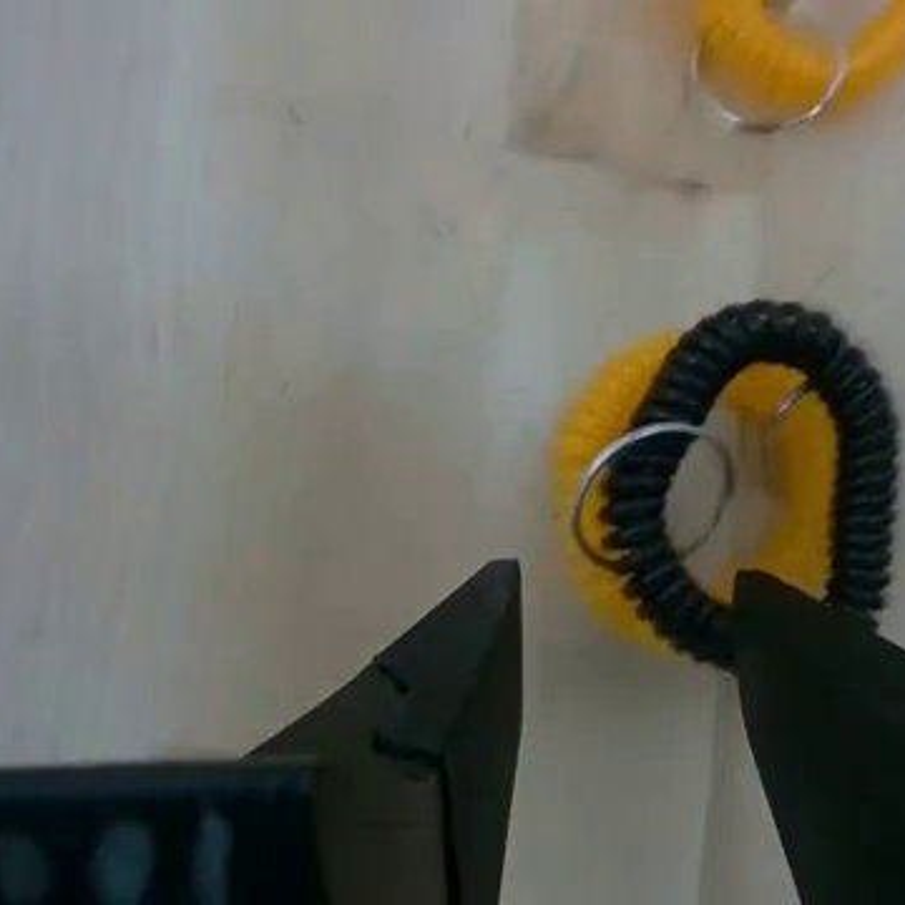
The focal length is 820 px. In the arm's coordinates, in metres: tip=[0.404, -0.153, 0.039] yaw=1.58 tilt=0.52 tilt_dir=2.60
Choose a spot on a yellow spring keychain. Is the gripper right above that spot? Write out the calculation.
Yellow spring keychain: at (795, 74)
Where the gripper would land: (617, 597)
Error right in the image ≈ 0.030 m
Error up in the image ≈ 0.083 m
Image right, in the arm's axes = (cos(yaw), sin(yaw)) = (cos(1.58), sin(1.58)) = (-0.009, 1.000)
Image up, in the arm's axes = (-sin(yaw), cos(yaw)) = (-1.000, -0.009)
Move = error right × image right + error up × image up = 0.030 × (-0.009, 1.000) + 0.083 × (-1.000, -0.009) = (-0.083, 0.029) m
Goal = tip + move = (0.404, -0.153) + (-0.083, 0.029) = (0.321, -0.124) m
Length of the move = √((-0.083)² + 0.029²) = 0.088 m
Lined up (within 0.02 m)? 0.088 ≥ 0.02, so no
